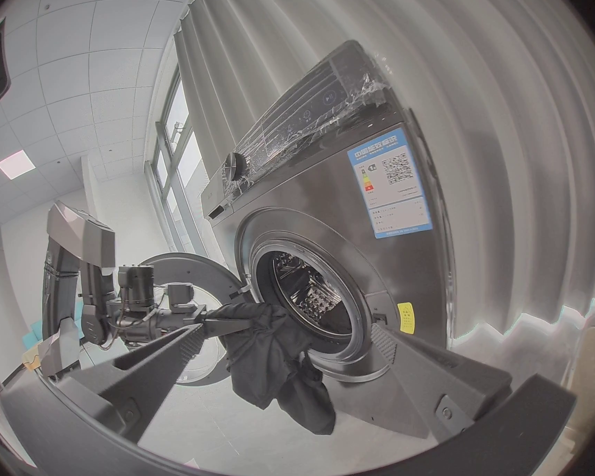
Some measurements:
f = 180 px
By what amount is the spot at pixel (162,130) deeper than the spot at pixel (225,142)?
roughly 120.8 centimeters
Less than 20 centimeters from the camera: is that where the spot at pixel (350,302) is? Answer yes or no.
no
Tell me if the spot at pixel (289,230) is nearer to the camera than 20 centimeters. Answer yes or no.
no
Give the depth of the spot at pixel (204,280) relative to the camera.
roughly 46.5 centimeters
Quick check: how far is the spot at pixel (178,99) from the spot at pixel (350,302)?
roughly 281.1 centimeters
